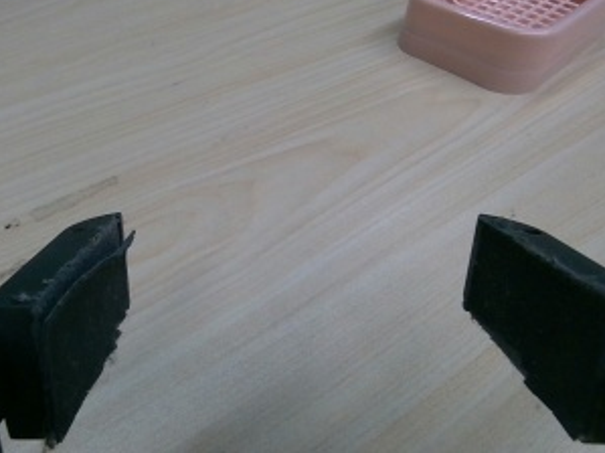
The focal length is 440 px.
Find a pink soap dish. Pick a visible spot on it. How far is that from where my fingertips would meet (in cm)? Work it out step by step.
Where the fingertips would meet: at (296, 239), depth: about 11.4 cm
Pink soap dish: at (500, 23), depth: about 22.4 cm
Forward = object depth - fingertip depth = 22.4 - 11.4 = 11.0 cm
Right of the fingertips: about 11.4 cm
Down from the fingertips: about -10.4 cm
Total distance = sqrt(forward^2 + right^2 + down^2) = sqrt(11.0^2 + 11.4^2 + (-10.4)^2) = 19.0 cm
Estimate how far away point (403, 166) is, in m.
0.20
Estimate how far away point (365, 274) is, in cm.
16.8
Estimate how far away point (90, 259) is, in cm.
7.8
